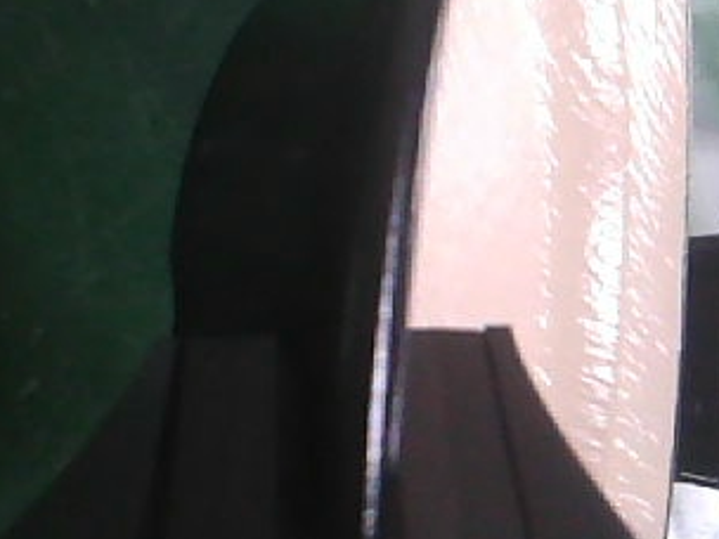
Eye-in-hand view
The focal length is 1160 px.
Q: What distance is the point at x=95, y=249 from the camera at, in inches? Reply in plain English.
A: The depth of the point at x=95, y=249 is 8.9in.
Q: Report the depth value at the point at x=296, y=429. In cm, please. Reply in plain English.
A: Relative to the camera, the point at x=296, y=429 sits at a depth of 9.2cm.
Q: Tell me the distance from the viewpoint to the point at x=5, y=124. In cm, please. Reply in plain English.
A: Looking through the camera, the point at x=5, y=124 is about 20.7cm away.
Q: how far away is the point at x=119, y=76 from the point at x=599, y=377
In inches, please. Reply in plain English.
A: In the real scene, the point at x=599, y=377 and the point at x=119, y=76 are separated by 4.8in, point to point.
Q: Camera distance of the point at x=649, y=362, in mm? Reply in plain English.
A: The distance between the lens and the point at x=649, y=362 is 286mm.
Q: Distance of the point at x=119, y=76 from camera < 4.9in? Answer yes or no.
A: No.
